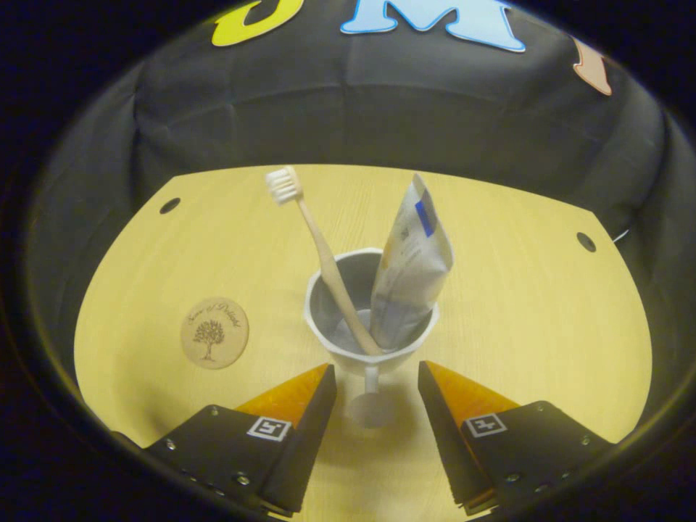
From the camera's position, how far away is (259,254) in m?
0.285

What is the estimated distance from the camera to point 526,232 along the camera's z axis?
0.965ft

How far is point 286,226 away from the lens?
317 mm

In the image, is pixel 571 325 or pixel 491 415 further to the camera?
pixel 571 325

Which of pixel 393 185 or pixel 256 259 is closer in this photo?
pixel 256 259

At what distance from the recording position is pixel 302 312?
230 millimetres

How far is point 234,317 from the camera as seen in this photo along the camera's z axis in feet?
0.732

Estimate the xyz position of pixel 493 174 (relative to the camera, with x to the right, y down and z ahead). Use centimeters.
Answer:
(32.5, -23.2, 42.3)

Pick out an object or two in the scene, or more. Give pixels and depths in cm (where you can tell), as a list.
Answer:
- toothbrush [333, 278]
- wooden table [528, 304]: 21.2 cm
- round coaster [214, 332]: 21.1 cm
- toothpaste [409, 267]
- white cup [370, 320]

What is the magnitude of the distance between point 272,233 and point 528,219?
0.422m

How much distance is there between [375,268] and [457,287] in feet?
0.422

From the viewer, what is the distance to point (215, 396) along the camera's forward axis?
0.166 meters

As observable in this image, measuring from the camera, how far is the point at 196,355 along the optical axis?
0.192m

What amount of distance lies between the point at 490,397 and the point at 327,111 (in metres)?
0.570

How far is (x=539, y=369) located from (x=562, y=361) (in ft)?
0.131

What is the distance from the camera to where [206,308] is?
0.230 m

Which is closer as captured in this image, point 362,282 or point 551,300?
point 362,282

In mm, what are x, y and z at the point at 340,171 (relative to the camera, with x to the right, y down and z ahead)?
(-19, -198, 426)
